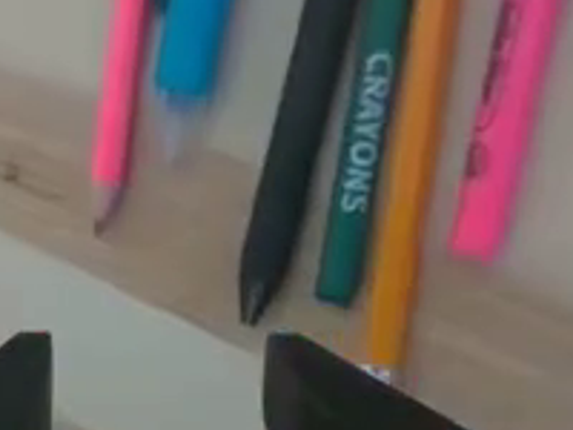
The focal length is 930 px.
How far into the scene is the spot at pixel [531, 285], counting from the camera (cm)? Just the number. 18.9
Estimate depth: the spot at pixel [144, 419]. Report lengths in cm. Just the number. 21.4
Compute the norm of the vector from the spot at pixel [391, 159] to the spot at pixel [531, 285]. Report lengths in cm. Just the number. 3.5
